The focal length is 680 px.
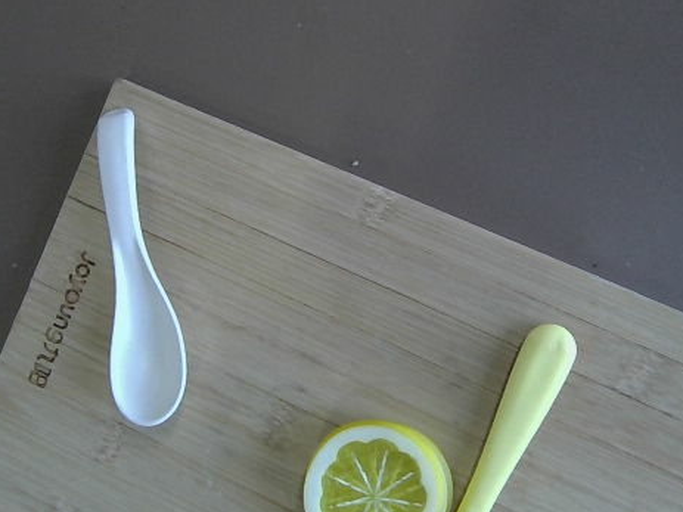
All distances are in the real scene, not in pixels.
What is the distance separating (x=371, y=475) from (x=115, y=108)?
20.9cm

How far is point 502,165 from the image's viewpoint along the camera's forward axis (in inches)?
12.58

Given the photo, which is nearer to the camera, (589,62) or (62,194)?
(589,62)

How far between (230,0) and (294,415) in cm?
20.6

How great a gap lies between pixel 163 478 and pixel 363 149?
0.18 metres

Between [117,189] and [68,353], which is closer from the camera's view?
[117,189]

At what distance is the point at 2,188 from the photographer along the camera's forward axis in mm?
358

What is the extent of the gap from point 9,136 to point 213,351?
0.529ft

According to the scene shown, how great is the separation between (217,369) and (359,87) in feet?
0.50

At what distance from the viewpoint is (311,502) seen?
294 mm

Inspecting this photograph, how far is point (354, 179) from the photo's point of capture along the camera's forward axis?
314mm

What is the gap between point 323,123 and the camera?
33.3cm

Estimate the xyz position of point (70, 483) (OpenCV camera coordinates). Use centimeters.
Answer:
(-13.1, 11.0, 33.2)

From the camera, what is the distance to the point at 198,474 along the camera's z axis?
32.2cm

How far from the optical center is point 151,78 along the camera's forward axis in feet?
1.14

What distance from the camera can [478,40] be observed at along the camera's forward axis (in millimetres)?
322

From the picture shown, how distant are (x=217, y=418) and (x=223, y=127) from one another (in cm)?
13.7

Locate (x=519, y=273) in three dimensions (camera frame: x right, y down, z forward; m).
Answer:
(0.079, 0.008, 0.302)

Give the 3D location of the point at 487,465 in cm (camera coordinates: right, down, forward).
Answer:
(6.3, 9.0, 29.5)

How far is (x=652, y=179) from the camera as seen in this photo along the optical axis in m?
0.31
